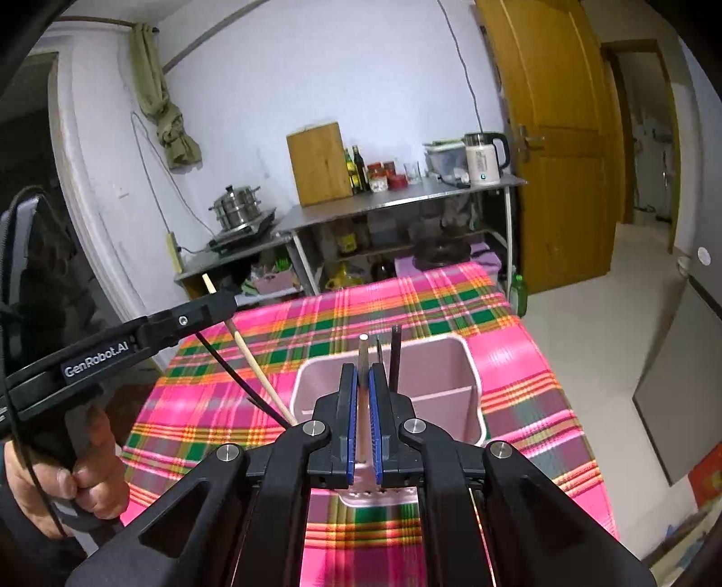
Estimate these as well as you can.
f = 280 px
<question>Determine whether the spot at pixel <221, 180> is positioned farther from the camera than the spot at pixel <589, 219>.</question>
<answer>Yes.</answer>
<question>How far does the spot at pixel <589, 219> sit from the pink holder seen at <451, 361>? Tell me briefly.</question>
<answer>It comes to 1.7 m.</answer>
<question>quick check: the pink holder seen at <451, 361> or the spot at pixel <492, 140> closer to cam? Tell me briefly.</question>
<answer>The nearer one is the pink holder seen at <451, 361>.</answer>
